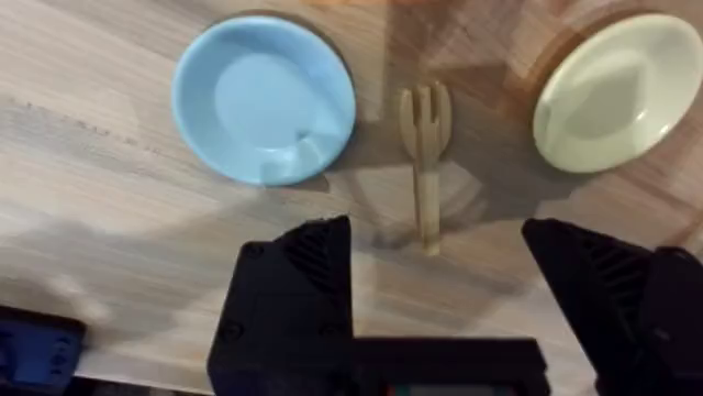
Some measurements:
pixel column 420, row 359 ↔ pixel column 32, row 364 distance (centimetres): 29.5
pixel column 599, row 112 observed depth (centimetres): 20.4
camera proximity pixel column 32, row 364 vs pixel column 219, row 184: pixel column 219, row 184
